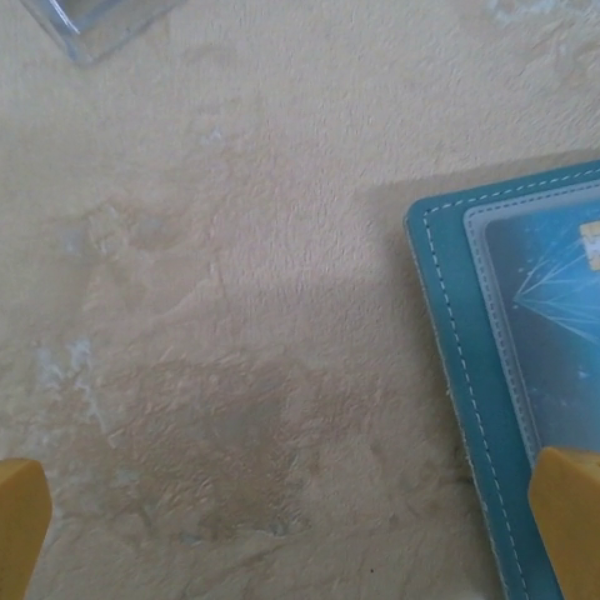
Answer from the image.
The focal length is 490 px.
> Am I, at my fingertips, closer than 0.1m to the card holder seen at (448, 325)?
yes
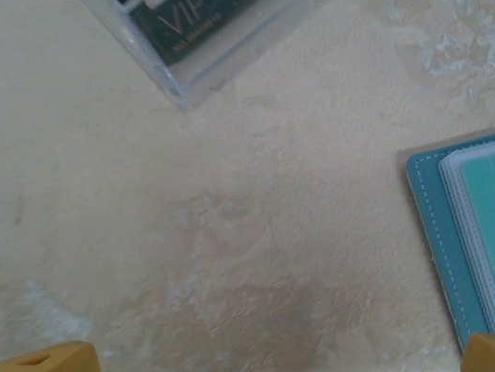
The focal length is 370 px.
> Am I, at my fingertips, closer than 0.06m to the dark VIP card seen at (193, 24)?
no
